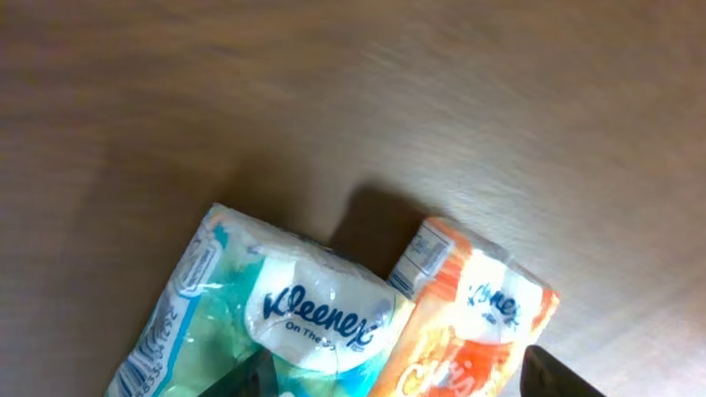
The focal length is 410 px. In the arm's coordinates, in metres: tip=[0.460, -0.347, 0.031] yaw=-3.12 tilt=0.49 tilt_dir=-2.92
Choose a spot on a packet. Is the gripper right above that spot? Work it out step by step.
Packet: pixel (485, 307)
Going straight down, the gripper lands at: (391, 361)
Offset right in the picture ≈ 0.032 m
Offset up in the picture ≈ 0.003 m
Picture right, in the arm's axes = (cos(yaw), sin(yaw)) = (cos(-3.12), sin(-3.12)) = (-1.000, -0.022)
Picture up, in the arm's axes = (-sin(yaw), cos(yaw)) = (0.022, -1.000)
Move = offset right × picture right + offset up × picture up = 0.032 × (-1.000, -0.022) + 0.003 × (0.022, -1.000) = (-0.032, -0.004) m
Target = tip + move = (0.460, -0.347) + (-0.032, -0.004) = (0.428, -0.351) m
Length of the move = √((-0.032)² + (-0.004)²) = 0.032 m
Lined up (within 0.02 m)? 0.032 ≥ 0.02, so no
